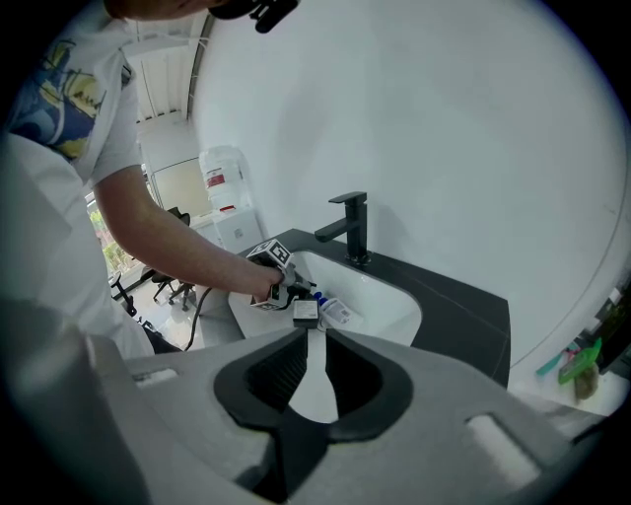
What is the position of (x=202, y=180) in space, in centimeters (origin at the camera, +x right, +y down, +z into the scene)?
(-196.8, -123.1, 207.0)

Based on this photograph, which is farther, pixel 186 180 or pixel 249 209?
pixel 186 180

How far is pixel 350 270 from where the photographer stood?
39.1cm

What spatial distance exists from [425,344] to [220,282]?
0.366 m

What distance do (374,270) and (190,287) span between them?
6.471 feet

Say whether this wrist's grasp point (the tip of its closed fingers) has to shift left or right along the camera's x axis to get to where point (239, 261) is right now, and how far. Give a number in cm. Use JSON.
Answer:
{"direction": "left", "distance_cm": 14.1}

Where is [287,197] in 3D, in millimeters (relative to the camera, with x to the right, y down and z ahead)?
(-130, -243, 637)

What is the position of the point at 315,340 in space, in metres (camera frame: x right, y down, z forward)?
(-0.004, 0.236, 0.364)

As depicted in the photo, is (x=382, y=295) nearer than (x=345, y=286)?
Yes

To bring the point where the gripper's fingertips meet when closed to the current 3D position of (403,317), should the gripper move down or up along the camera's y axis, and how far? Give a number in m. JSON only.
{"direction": "down", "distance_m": 0.089}

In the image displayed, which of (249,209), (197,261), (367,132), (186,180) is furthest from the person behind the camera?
(186,180)

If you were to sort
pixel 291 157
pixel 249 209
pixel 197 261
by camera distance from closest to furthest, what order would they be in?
pixel 197 261 → pixel 291 157 → pixel 249 209

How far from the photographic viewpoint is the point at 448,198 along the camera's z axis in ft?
0.782

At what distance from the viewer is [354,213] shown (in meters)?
0.341

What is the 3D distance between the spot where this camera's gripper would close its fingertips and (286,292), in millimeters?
257

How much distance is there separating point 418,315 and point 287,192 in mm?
628

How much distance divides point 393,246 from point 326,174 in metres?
0.295

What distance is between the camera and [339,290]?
16.82 inches

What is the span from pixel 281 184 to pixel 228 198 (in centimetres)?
46.0

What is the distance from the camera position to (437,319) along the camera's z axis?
0.705 feet

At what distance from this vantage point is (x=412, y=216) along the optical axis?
312 mm

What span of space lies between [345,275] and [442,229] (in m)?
0.265

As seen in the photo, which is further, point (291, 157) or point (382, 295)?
point (291, 157)

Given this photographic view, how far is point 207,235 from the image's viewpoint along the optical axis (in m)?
1.320

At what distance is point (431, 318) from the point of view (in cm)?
22.0

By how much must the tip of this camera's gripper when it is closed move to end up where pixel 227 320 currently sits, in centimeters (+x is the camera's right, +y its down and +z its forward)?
(-18.7, 9.4, 17.3)

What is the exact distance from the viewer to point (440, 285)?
0.898 feet
